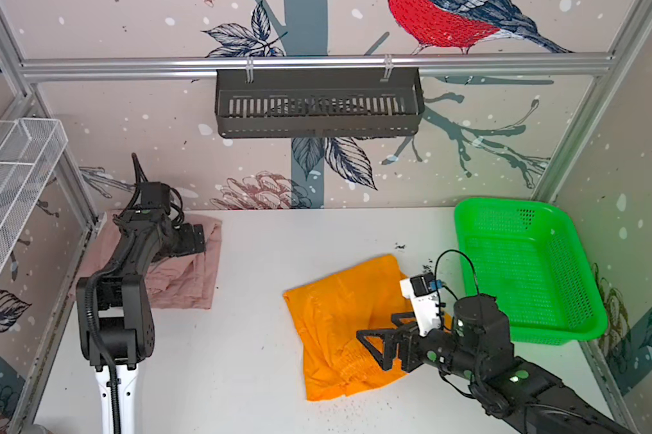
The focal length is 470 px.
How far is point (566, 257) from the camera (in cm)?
104.8
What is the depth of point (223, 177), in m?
1.193
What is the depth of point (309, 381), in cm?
91.5
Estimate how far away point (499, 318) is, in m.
0.606
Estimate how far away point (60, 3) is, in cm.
86.4
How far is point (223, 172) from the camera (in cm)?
117.5
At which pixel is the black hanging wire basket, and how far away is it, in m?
(264, 106), 1.076 m
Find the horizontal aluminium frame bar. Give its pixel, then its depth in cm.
(34, 66), 92.9 cm
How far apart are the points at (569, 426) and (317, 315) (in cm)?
51.6
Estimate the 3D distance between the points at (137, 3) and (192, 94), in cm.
19.7
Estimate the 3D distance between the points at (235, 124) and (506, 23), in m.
0.562
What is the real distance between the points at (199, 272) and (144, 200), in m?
0.237
